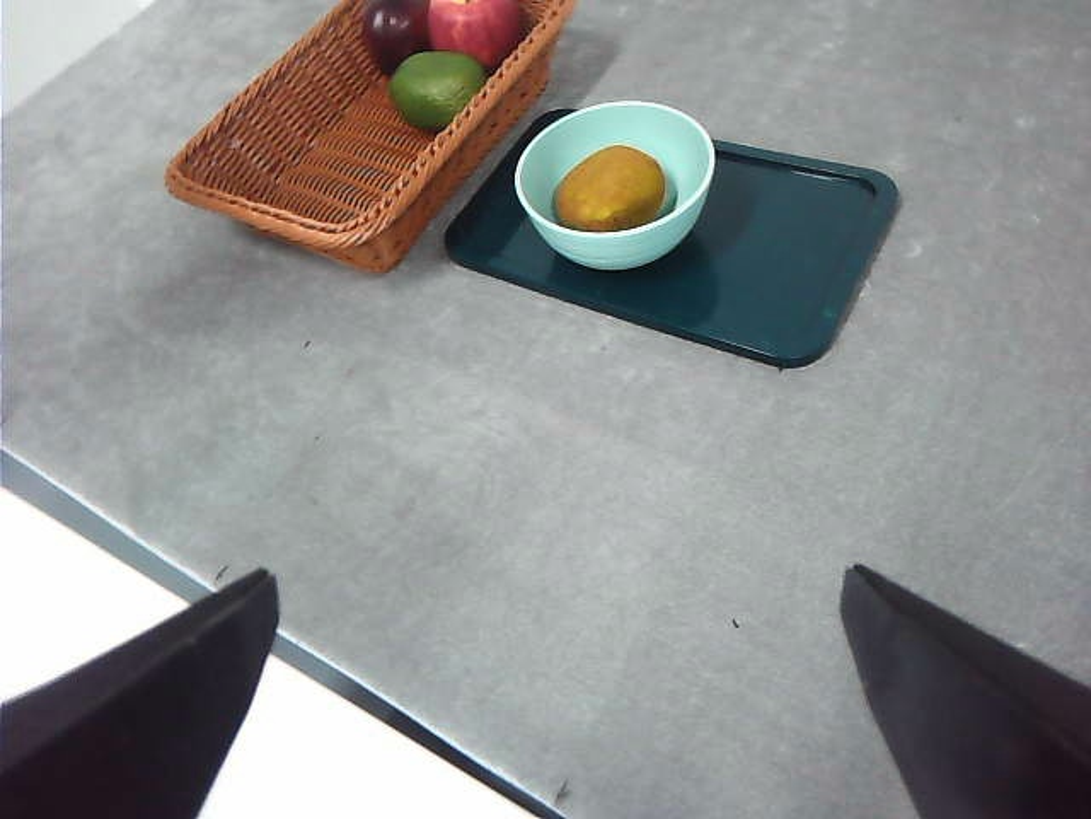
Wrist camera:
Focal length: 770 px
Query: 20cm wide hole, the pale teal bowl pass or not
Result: Yes
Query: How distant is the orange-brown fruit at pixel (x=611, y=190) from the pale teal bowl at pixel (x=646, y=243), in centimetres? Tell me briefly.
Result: Roughly 4.5cm in a straight line.
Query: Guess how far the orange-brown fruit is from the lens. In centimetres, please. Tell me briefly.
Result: About 46.3cm.
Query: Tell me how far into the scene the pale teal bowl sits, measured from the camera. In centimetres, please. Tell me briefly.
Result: Somewhere near 44.5cm.
